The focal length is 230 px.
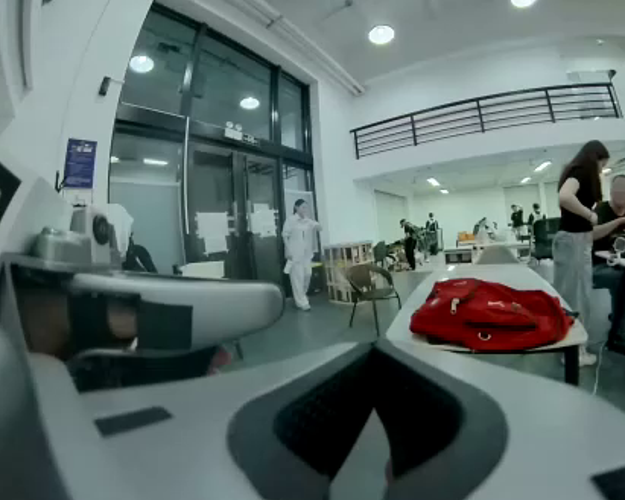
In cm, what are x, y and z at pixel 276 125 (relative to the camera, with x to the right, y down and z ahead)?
(-76.6, -229.9, 403.4)

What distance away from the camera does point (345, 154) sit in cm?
512.6

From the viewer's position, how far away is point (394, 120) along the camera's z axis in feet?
15.239

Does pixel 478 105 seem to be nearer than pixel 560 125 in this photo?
No

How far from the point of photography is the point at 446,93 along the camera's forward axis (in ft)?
12.425

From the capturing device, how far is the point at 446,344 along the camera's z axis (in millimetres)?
562

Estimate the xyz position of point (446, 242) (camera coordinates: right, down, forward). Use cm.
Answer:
(410.7, -18.8, 629.9)

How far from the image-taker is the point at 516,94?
2.823 metres

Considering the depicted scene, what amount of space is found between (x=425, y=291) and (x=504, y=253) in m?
1.326

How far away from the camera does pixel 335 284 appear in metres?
3.468

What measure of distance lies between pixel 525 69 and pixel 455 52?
1.670 meters

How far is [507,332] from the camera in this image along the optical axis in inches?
18.54

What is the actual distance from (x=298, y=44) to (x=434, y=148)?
138.37 inches

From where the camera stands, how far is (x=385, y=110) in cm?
476.5

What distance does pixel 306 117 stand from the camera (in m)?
4.628

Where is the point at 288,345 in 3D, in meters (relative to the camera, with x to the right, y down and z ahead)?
(-0.277, 0.995, 2.384)

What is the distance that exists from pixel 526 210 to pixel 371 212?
4.577m

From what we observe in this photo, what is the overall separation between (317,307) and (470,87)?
212.53 inches

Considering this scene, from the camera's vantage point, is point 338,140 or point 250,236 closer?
point 250,236

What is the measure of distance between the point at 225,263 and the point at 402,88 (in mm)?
5306

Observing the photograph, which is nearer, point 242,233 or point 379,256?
point 242,233
